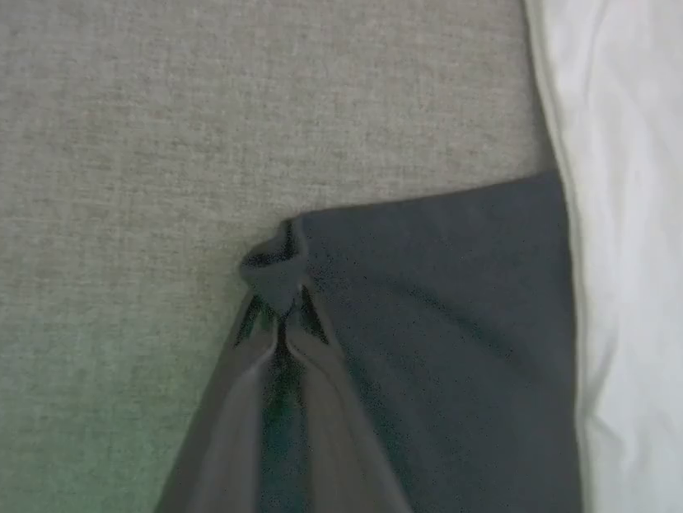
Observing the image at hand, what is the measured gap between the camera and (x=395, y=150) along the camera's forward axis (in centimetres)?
12.7

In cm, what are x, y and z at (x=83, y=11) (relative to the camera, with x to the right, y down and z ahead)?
(-7.5, -7.3, 10.6)

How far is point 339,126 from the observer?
0.123 metres

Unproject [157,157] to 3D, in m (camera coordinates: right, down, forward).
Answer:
(-0.052, -0.028, 0.108)

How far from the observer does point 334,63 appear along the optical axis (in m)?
0.123

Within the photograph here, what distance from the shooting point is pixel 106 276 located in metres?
0.103

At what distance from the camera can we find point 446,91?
131 mm

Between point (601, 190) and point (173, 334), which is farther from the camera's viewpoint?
point (601, 190)

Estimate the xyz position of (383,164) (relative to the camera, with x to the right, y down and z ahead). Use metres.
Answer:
(0.012, -0.028, 0.126)

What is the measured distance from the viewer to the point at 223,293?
0.111 meters

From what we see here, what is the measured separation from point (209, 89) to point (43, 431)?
0.107 m

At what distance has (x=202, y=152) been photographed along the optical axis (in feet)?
0.365

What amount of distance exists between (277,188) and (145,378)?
66 mm

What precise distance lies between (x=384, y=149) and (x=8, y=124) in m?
0.110

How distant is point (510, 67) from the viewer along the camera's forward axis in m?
0.136

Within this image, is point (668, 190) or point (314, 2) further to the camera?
point (668, 190)

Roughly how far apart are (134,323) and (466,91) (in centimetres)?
12.1

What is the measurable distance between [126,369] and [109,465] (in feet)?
0.085

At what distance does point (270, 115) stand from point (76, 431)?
105 mm

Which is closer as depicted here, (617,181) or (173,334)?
(173,334)

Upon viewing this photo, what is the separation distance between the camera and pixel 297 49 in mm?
120
